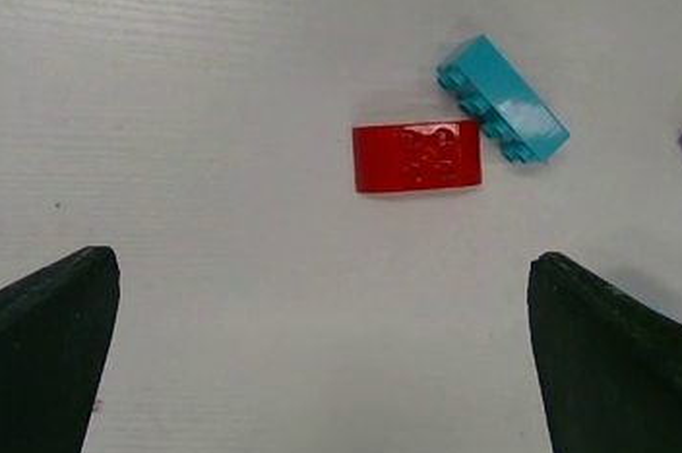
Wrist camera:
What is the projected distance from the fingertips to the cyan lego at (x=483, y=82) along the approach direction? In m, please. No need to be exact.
0.17 m.
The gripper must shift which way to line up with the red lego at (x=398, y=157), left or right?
Right.
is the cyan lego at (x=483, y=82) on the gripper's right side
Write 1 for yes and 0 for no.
1
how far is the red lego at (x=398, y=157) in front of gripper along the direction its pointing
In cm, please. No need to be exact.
15 cm.
